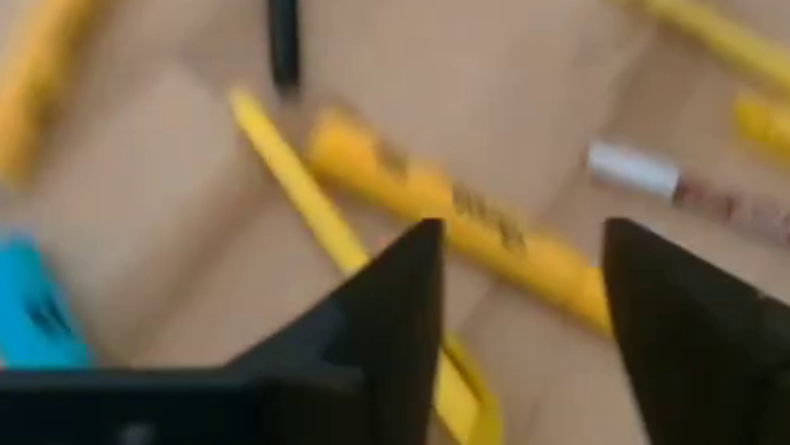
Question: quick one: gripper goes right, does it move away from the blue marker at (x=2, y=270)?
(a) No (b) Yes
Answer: b

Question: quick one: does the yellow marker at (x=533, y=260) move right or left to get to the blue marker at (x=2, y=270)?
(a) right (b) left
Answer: b

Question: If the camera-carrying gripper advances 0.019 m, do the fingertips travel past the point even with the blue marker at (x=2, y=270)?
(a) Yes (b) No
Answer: b

